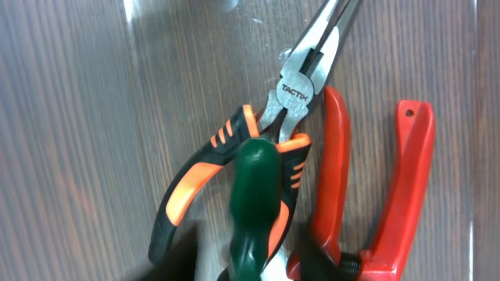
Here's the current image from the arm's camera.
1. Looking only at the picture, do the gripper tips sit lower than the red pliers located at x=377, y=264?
no
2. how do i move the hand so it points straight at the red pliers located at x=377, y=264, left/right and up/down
62 millimetres to the right and 32 millimetres down
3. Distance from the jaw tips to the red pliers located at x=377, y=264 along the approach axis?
approx. 12 millimetres
